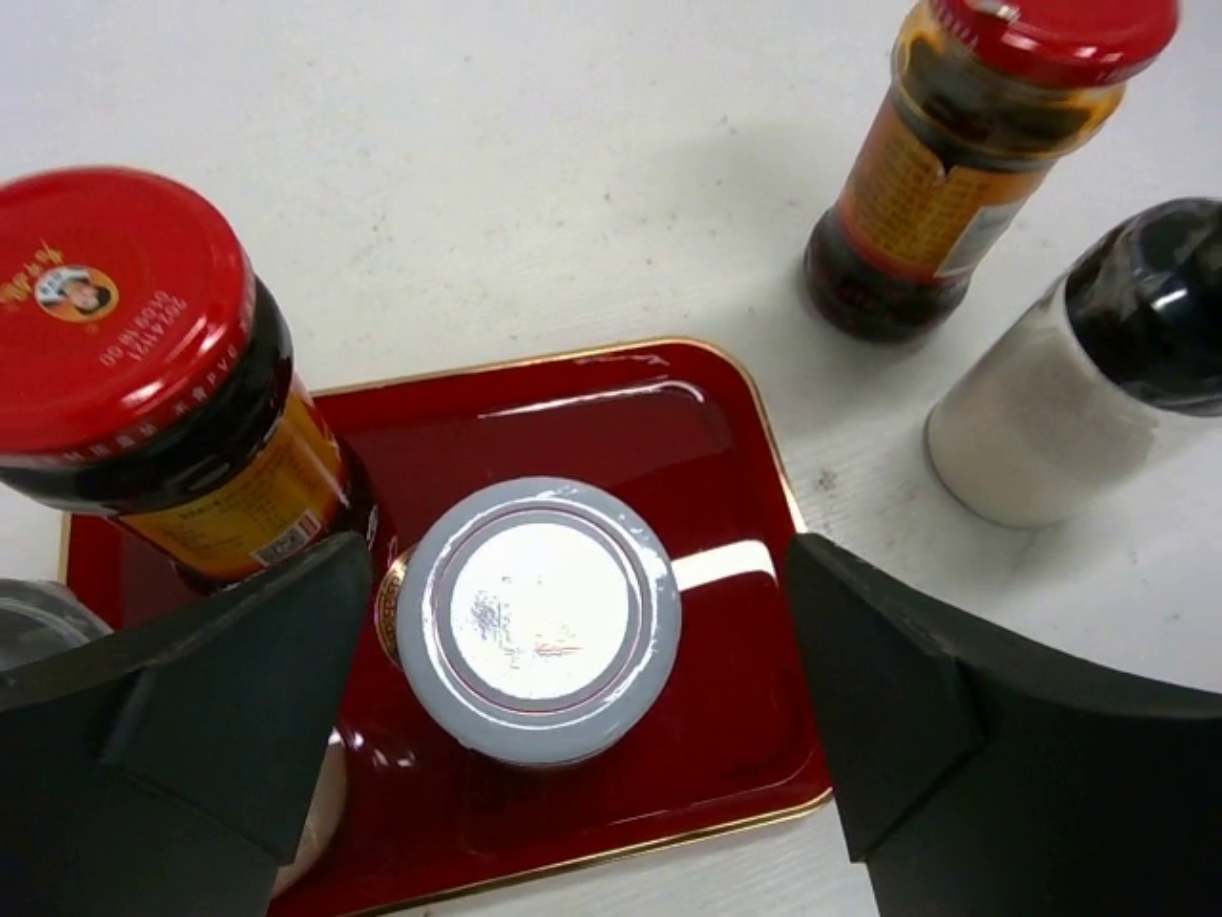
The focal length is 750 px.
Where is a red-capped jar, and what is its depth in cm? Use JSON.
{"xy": [1003, 86], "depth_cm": 19.8}
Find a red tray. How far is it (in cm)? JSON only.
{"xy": [655, 421], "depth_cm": 28.4}
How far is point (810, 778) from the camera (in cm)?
23.3
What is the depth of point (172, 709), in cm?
8.3
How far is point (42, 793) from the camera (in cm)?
6.4
